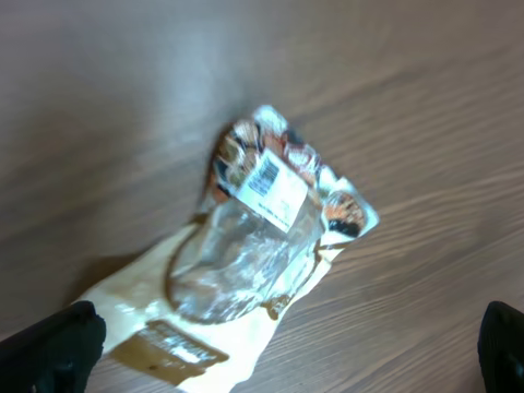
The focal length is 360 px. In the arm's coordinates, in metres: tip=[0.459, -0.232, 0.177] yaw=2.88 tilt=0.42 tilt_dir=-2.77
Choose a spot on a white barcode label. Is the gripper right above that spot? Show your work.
White barcode label: pixel (273, 191)
Where the gripper would land: (188, 193)
Gap right in the picture ≈ 0.053 m
Gap up in the picture ≈ 0.006 m
Picture right, in the arm's axes = (cos(yaw), sin(yaw)) = (cos(2.88), sin(2.88)) = (-0.966, 0.259)
Picture up, in the arm's axes = (-sin(yaw), cos(yaw)) = (-0.259, -0.966)
Move = gap right × picture right + gap up × picture up = 0.053 × (-0.966, 0.259) + 0.006 × (-0.259, -0.966) = (-0.053, 0.008) m
Target = tip + move = (0.459, -0.232) + (-0.053, 0.008) = (0.406, -0.224) m
Length of the move = √((-0.053)² + 0.008²) = 0.054 m
Lined up (within 0.02 m)? 0.054 ≥ 0.02, so no
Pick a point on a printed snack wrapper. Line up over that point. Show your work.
Printed snack wrapper: pixel (192, 306)
Where the gripper would land: (188, 193)
Gap right in the picture ≈ -0.004 m
Gap up in the picture ≈ -0.074 m
Picture right, in the arm's axes = (cos(yaw), sin(yaw)) = (cos(2.88), sin(2.88)) = (-0.966, 0.259)
Picture up, in the arm's axes = (-sin(yaw), cos(yaw)) = (-0.259, -0.966)
Move = gap right × picture right + gap up × picture up = -0.004 × (-0.966, 0.259) + (-0.074) × (-0.259, -0.966) = (0.023, 0.070) m
Target = tip + move = (0.459, -0.232) + (0.023, 0.070) = (0.482, -0.162) m
Length of the move = √(0.023² + 0.070²) = 0.074 m
Lined up before the move (within 0.02 m)? 0.074 ≥ 0.02, so no
